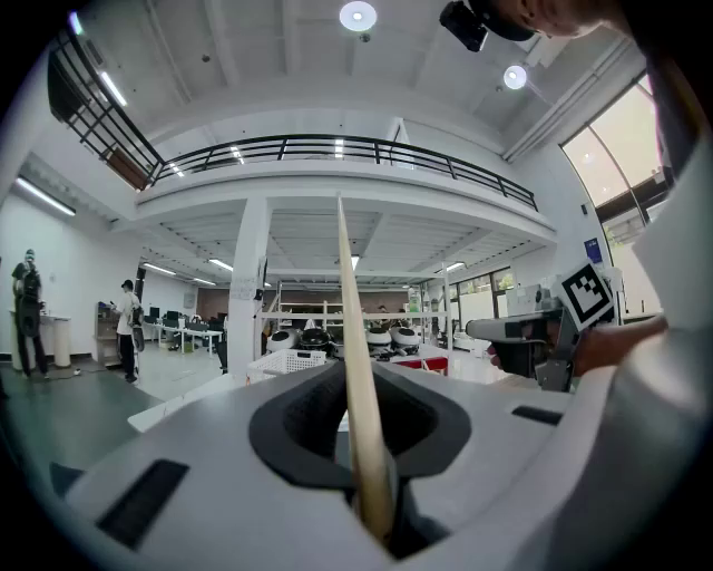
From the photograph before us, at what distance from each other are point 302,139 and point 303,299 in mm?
4977

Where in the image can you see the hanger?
[355,367]

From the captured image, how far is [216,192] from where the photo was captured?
1458 mm

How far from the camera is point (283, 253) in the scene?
12.415ft

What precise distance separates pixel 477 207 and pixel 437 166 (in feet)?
3.18

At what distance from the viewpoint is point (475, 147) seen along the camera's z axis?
8.634 ft

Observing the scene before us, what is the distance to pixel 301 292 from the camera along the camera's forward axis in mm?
6053

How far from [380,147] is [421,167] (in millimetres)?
723

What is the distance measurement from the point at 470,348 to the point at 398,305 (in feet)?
9.92

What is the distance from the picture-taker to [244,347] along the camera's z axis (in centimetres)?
129.4

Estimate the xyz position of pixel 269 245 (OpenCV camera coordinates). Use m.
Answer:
(-1.787, -0.786, 3.202)

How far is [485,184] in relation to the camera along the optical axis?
232.3 cm

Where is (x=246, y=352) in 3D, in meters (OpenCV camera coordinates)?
(-0.973, 0.615, 1.290)

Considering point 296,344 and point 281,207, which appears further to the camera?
point 281,207

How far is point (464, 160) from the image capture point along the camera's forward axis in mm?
2436

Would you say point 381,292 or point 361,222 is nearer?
point 361,222

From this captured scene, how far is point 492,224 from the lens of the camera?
2052mm

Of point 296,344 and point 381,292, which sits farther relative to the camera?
point 381,292
